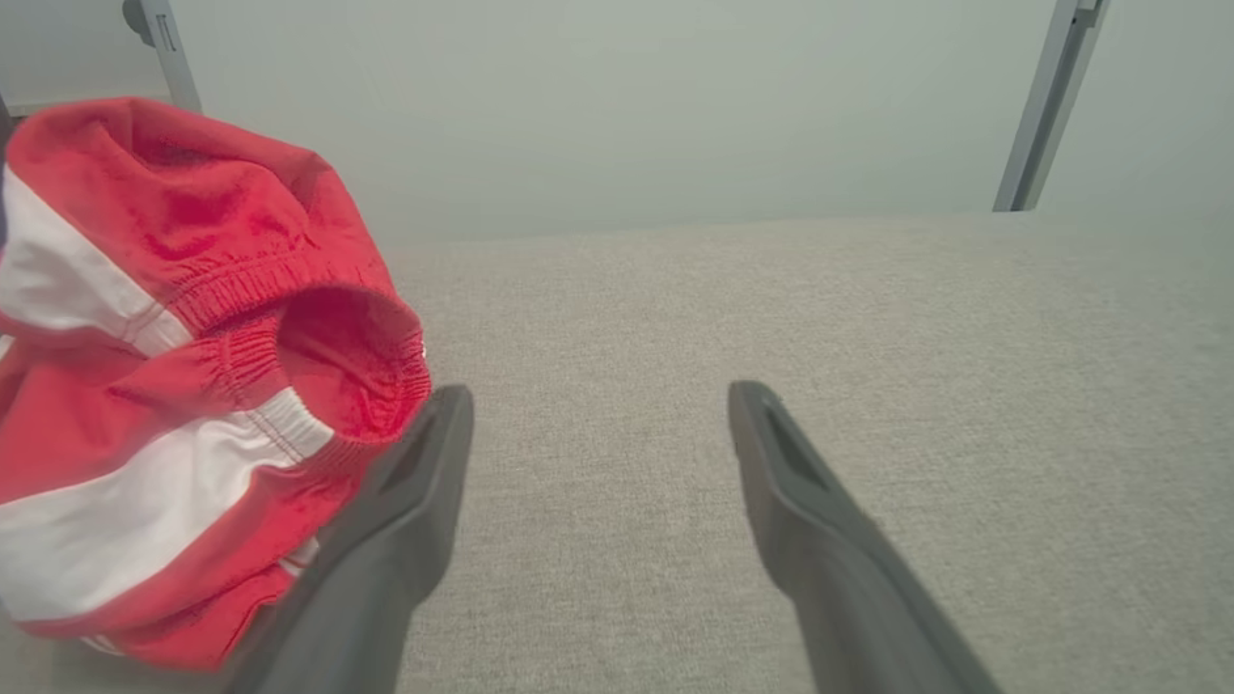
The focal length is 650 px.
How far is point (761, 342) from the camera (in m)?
0.33
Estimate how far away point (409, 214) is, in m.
0.74
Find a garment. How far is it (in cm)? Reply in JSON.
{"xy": [177, 417], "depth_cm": 18.9}
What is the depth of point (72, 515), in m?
0.17
